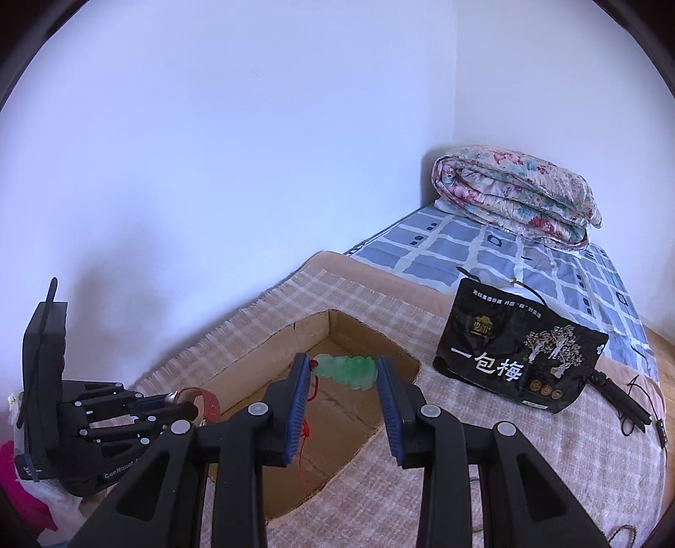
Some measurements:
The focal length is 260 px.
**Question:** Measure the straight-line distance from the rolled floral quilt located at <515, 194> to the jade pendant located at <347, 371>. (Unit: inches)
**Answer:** 40.4 inches

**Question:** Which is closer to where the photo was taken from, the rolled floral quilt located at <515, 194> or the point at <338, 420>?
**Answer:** the point at <338, 420>

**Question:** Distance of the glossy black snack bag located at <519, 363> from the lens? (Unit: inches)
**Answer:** 10.9 inches

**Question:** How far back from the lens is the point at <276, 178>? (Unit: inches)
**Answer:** 17.2 inches

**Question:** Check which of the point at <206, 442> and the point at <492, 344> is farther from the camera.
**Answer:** the point at <492, 344>

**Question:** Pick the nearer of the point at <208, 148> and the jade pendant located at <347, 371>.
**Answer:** the jade pendant located at <347, 371>

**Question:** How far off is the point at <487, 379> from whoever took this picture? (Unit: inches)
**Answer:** 12.0 inches

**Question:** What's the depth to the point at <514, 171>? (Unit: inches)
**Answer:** 28.1 inches

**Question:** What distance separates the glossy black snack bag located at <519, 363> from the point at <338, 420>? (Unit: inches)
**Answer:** 9.8 inches

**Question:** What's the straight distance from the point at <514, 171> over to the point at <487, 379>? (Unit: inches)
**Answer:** 32.3 inches

